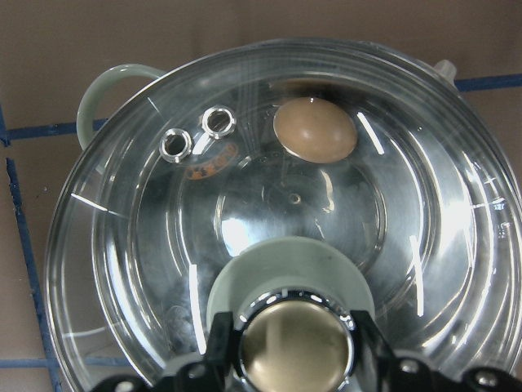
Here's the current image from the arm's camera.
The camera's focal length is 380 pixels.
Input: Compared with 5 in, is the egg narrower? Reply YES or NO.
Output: YES
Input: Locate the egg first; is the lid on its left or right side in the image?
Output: Left
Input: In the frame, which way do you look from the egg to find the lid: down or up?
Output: Down
